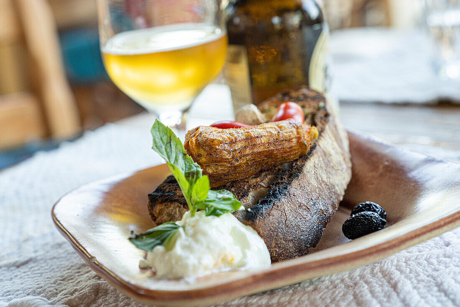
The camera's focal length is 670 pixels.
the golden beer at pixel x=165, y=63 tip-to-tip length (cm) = 8.3
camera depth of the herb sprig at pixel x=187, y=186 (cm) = 32.7
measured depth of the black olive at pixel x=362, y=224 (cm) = 35.2
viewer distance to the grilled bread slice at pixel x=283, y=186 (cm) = 35.9
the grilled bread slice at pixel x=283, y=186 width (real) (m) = 0.082
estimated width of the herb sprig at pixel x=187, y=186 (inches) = 2.1
